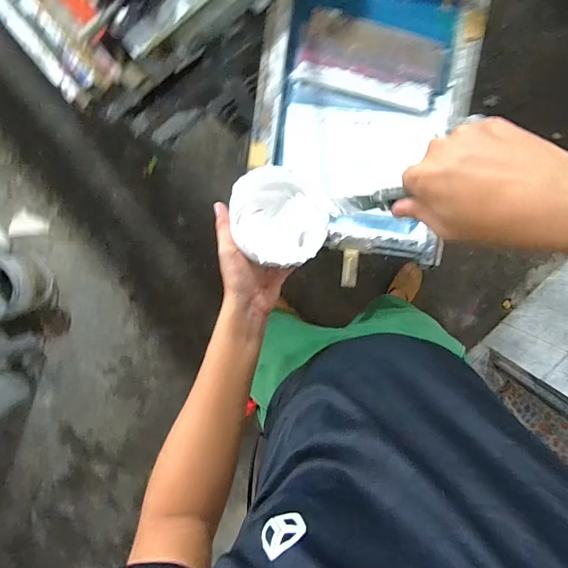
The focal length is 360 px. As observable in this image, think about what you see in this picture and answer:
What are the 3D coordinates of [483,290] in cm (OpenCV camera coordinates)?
(79.8, 1.7, 137.3)

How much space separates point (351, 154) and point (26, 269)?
1299mm

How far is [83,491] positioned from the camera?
1737mm

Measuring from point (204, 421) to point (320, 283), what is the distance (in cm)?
100.1

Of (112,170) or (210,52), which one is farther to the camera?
(112,170)

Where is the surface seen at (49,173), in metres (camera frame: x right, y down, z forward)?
(-0.942, -0.462, 1.539)

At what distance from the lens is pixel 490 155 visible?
0.206m

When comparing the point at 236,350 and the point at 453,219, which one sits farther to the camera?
the point at 236,350

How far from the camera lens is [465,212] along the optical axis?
217 mm

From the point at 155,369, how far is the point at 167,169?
807 mm

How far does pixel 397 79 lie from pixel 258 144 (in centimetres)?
29.6

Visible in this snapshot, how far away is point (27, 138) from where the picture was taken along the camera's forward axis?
1522 millimetres

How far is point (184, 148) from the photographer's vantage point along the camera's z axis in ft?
4.672

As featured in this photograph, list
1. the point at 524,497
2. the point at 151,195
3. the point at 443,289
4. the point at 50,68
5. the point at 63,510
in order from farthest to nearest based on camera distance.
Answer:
the point at 63,510 → the point at 151,195 → the point at 443,289 → the point at 50,68 → the point at 524,497

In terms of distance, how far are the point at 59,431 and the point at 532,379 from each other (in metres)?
1.755

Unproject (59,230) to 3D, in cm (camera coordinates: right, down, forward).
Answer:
(-89.0, -23.0, 153.2)

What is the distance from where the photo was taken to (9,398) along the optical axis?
1.638 m

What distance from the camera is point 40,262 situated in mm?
1529

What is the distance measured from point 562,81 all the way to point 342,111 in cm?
143.0

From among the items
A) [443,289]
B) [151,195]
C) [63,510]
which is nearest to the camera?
[443,289]

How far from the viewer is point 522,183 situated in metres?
0.189

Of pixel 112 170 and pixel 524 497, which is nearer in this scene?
pixel 524 497

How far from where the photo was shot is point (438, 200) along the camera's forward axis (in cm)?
22.8
